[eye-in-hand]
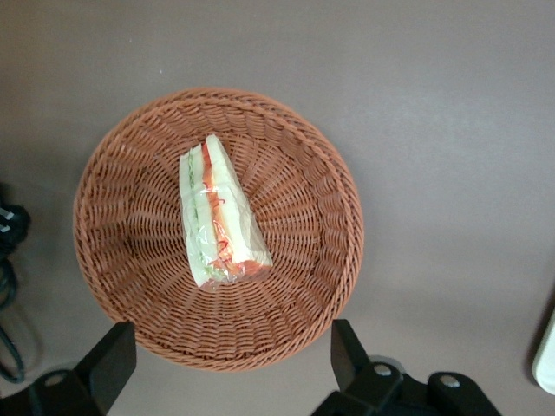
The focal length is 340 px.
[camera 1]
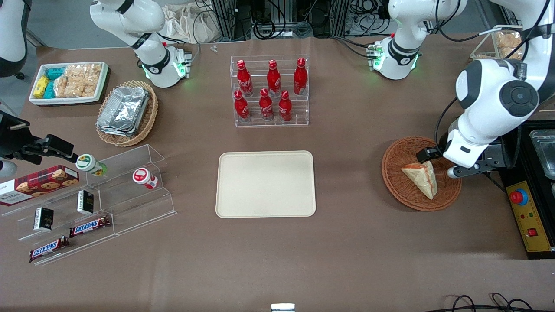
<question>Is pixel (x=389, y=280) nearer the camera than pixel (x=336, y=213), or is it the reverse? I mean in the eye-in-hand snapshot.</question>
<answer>Pretty sure it's pixel (x=336, y=213).</answer>
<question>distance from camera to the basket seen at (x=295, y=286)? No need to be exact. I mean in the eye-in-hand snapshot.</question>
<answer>Maybe 39 centimeters.</answer>
